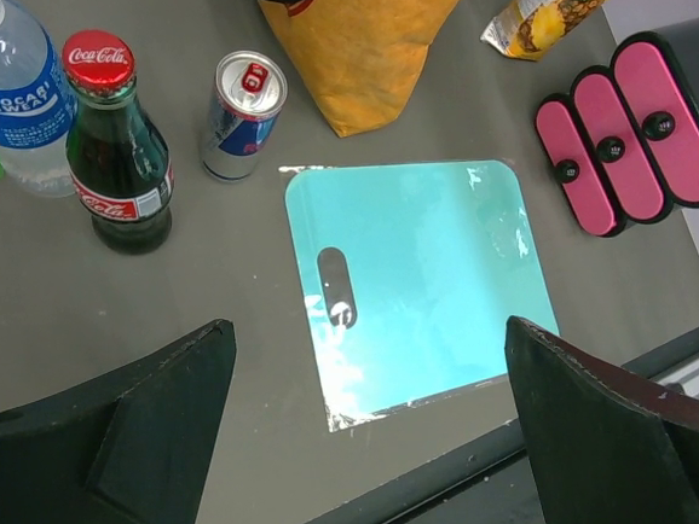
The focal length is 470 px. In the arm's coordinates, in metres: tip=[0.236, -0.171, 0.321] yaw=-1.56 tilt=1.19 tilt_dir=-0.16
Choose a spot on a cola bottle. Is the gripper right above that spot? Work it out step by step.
Cola bottle: pixel (117, 146)
Where the gripper would land: (236, 377)
Offset right in the picture ≈ -0.094 m
Offset up in the picture ≈ 0.105 m
Picture right, in the arm's axes = (cos(yaw), sin(yaw)) = (cos(-1.56), sin(-1.56)) = (0.011, -1.000)
Picture up, in the arm's axes = (-sin(yaw), cos(yaw)) = (1.000, 0.011)
Move = offset right × picture right + offset up × picture up = -0.094 × (0.011, -1.000) + 0.105 × (1.000, 0.011) = (0.104, 0.095) m
Goal = tip + move = (0.236, -0.171) + (0.104, 0.095) = (0.340, -0.076) m
Length of the move = √(0.104² + 0.095²) = 0.141 m
Lined up (within 0.02 m)? 0.141 ≥ 0.02, so no
